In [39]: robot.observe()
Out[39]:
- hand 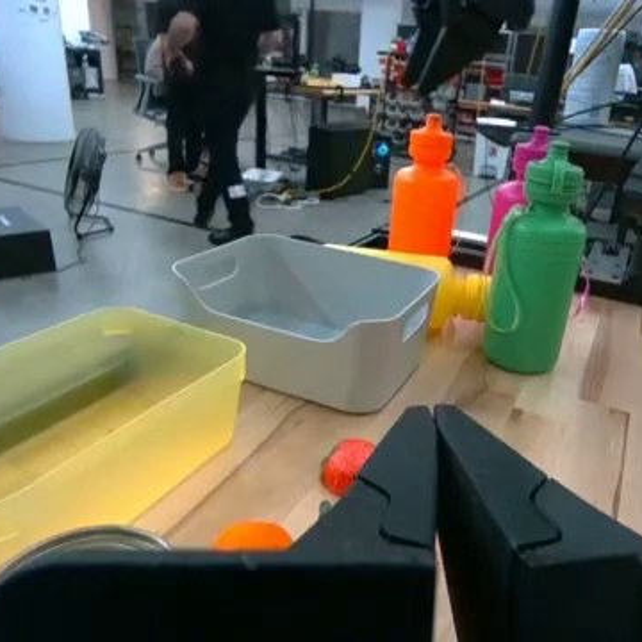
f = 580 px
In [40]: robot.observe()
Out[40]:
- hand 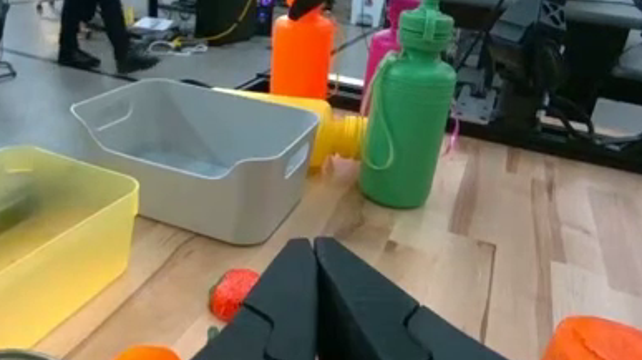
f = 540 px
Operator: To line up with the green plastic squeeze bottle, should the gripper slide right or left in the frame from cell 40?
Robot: right
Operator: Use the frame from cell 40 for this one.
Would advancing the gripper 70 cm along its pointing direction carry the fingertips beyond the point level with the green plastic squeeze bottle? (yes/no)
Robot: yes
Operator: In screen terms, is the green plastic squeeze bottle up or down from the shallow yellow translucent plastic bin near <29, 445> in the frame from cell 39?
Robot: up
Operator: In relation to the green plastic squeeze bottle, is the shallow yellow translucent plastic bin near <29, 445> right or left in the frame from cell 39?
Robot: left
